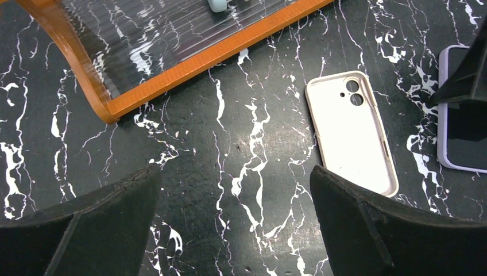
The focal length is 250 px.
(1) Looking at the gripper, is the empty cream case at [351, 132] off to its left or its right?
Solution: Right.
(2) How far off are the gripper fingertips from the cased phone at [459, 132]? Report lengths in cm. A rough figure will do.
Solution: Roughly 29cm.
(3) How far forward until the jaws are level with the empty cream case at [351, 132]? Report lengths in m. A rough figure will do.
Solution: Roughly 0.11m.
